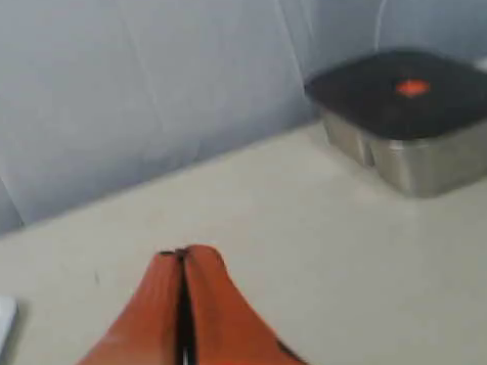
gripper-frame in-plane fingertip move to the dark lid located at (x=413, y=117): Right: 22.8 cm, down: 6.7 cm.
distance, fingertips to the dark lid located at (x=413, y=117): 44.0 cm.
